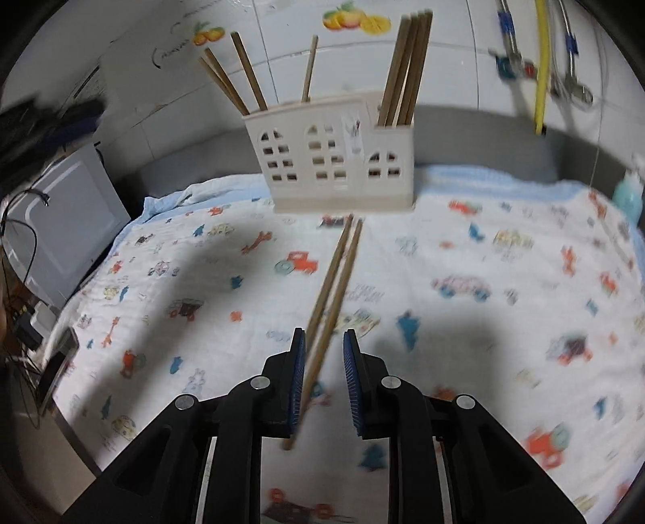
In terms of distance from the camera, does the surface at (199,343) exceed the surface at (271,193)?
No.
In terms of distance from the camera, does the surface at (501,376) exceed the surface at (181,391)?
No.
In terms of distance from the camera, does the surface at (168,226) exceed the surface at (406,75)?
Yes.
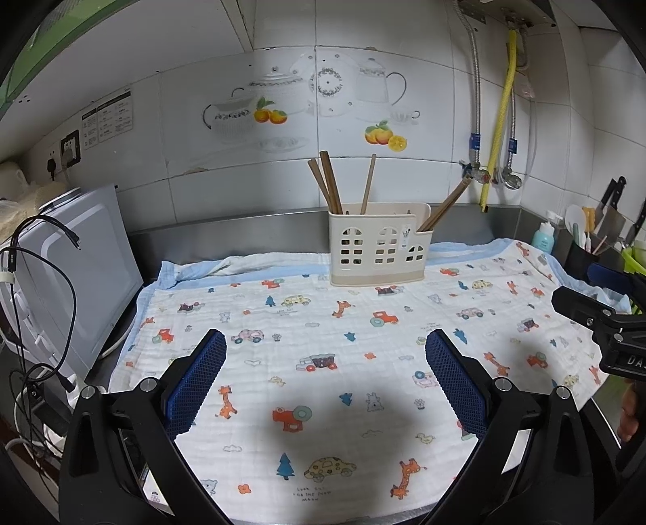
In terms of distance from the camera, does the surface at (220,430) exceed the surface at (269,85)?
No.
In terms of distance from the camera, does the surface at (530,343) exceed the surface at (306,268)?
No.
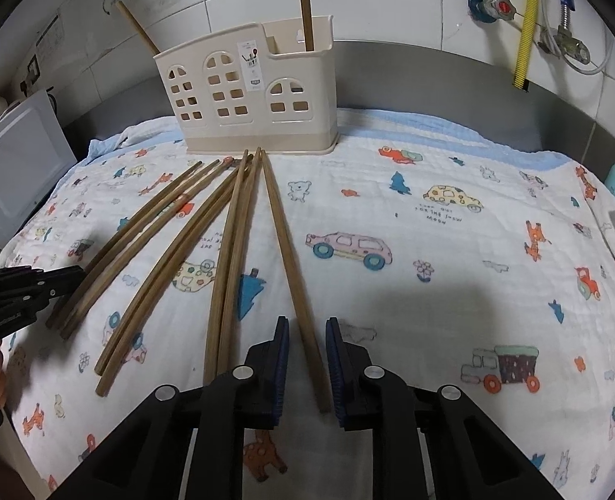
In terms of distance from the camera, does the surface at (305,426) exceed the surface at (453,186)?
No.
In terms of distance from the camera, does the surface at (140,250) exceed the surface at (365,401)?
Yes.
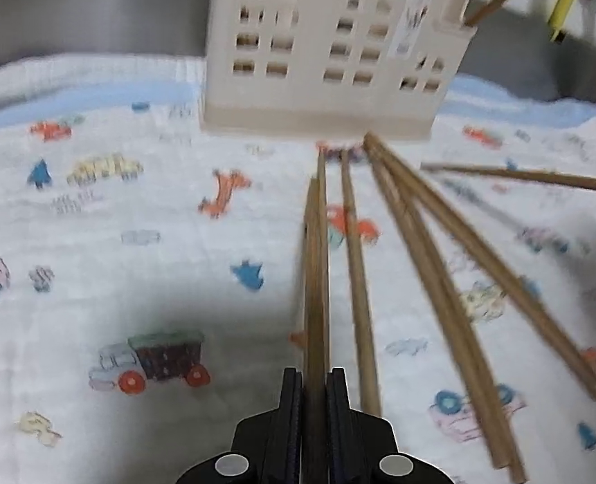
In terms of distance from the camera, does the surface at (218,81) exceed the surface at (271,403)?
Yes.
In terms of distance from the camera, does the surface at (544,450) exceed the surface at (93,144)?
No.
